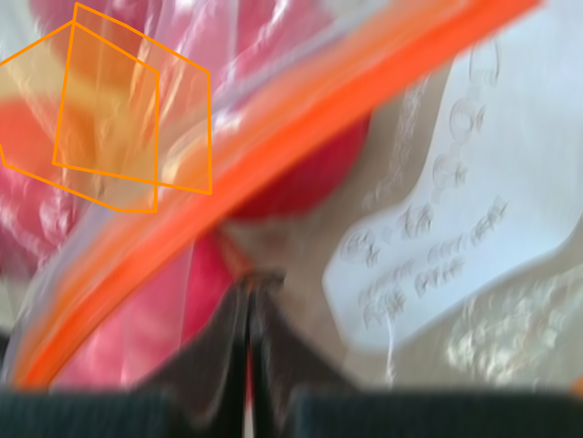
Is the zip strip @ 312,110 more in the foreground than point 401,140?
Yes.
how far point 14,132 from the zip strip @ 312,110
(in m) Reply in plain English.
~0.152 m
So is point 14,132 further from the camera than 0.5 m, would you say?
No.
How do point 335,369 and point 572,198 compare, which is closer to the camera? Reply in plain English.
Should be point 335,369.
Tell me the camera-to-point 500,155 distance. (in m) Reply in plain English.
Around 0.175 m.
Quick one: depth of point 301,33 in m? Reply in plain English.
Somewhere near 0.162 m.
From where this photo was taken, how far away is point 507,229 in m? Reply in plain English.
It's 0.172 m away.
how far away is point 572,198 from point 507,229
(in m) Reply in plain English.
Best guess: 0.020 m.
